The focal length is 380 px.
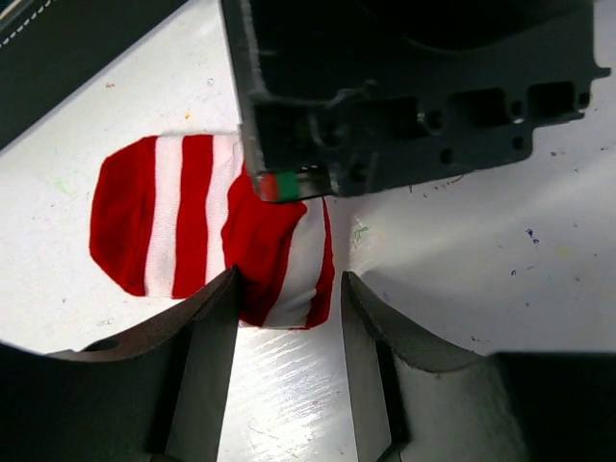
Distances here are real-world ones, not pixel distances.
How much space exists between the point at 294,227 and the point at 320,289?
3.0cm

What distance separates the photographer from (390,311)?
101 mm

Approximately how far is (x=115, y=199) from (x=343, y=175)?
16.0 cm

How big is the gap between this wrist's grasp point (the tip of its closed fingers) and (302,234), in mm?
18

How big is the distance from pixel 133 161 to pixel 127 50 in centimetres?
7.0

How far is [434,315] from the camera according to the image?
0.157 metres

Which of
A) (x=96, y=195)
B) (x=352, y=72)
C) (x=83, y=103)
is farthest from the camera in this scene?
(x=83, y=103)

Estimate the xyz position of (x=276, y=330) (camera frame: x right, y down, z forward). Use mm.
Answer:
(-14, 46, 177)

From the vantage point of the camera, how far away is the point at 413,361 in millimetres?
64

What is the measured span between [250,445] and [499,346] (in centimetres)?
12.1

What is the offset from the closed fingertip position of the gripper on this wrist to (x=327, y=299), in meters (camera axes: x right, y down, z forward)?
(0.015, 0.011, 0.013)

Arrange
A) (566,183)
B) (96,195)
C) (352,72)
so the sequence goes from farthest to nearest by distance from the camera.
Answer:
(96,195) > (566,183) > (352,72)

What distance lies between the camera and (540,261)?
0.481 feet

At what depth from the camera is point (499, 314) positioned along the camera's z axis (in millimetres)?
150

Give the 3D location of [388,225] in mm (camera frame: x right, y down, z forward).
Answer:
(36, -3, 164)

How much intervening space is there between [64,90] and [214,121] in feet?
0.320

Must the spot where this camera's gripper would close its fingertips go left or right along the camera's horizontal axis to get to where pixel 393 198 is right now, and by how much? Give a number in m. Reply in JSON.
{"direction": "right", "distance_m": 0.044}

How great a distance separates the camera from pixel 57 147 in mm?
221

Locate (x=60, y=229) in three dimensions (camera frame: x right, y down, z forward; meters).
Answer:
(-0.144, -0.002, 0.218)

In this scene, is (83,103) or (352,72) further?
(83,103)

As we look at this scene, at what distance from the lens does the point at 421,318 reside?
6.24 inches

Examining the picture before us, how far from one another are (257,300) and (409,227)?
7.1 centimetres

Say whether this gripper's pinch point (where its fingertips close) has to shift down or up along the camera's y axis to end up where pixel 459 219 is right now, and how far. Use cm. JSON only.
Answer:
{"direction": "up", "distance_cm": 2.3}

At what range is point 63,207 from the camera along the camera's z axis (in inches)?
8.58

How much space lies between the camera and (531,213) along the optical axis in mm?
148

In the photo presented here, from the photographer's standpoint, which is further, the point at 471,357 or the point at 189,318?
the point at 189,318

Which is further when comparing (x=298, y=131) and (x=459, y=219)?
(x=459, y=219)
